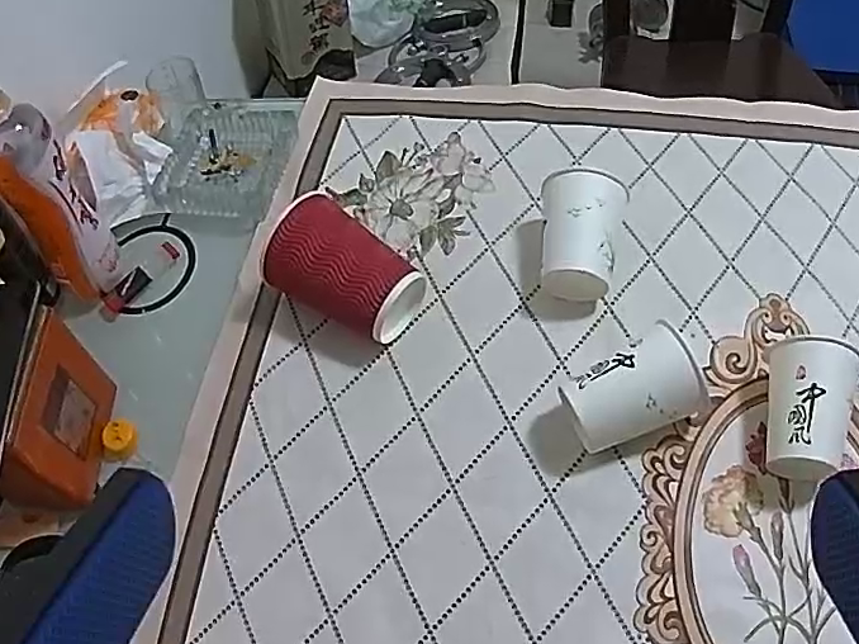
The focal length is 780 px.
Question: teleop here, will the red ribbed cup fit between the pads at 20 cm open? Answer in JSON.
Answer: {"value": true}

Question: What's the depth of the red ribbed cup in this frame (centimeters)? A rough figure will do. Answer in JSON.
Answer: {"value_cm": 57}

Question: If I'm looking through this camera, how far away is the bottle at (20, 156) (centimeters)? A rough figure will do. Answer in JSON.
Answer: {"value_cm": 51}

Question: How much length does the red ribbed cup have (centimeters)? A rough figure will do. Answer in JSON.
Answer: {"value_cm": 13}

